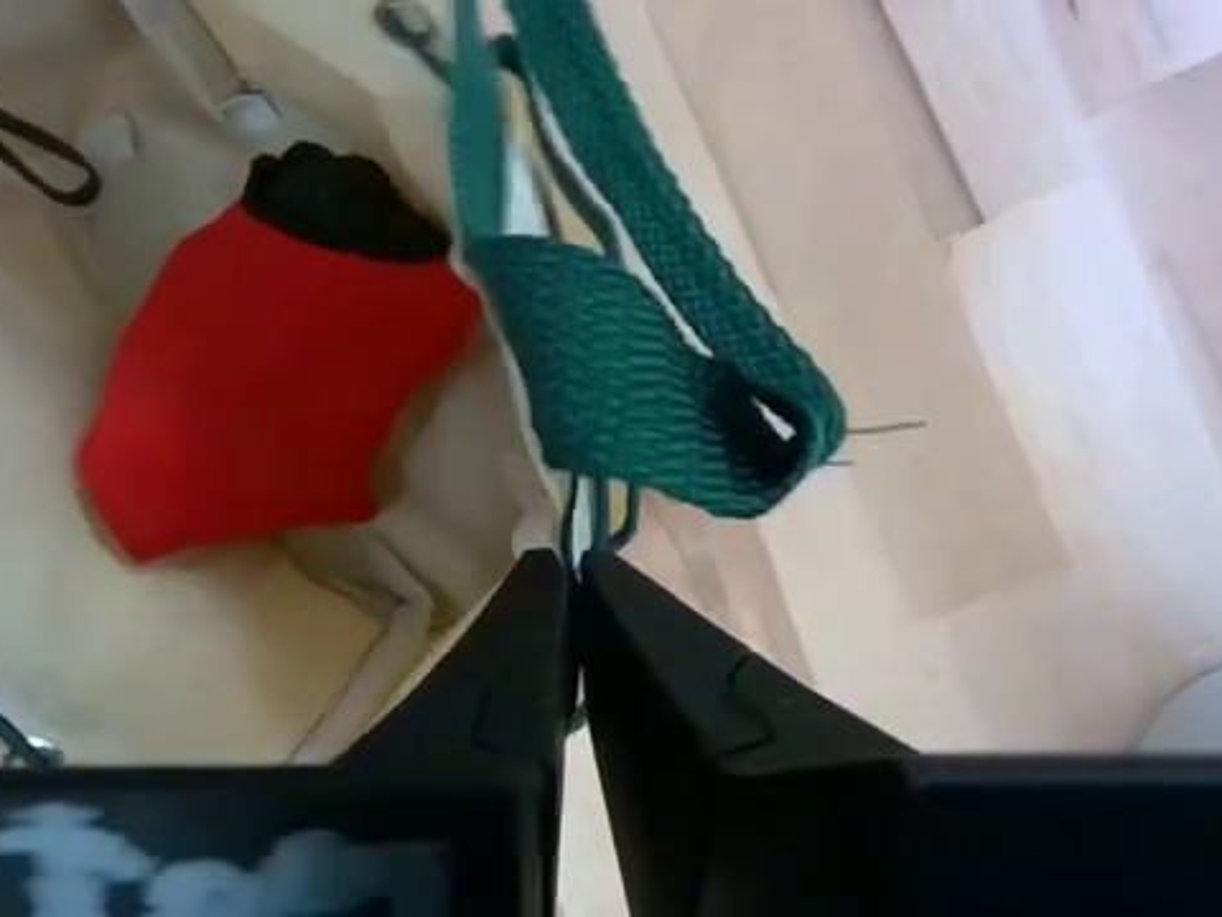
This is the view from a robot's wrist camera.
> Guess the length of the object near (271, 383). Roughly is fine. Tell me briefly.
Somewhere around 10 centimeters.
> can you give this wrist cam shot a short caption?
gripper over a green strap and an open bag
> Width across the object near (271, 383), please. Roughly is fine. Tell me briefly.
Approximately 7 centimeters.
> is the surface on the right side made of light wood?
yes, it looks like pale wooden boards.
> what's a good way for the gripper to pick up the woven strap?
pinch it firmly across its flat width
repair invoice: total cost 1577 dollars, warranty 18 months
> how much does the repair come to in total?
1577 dollars
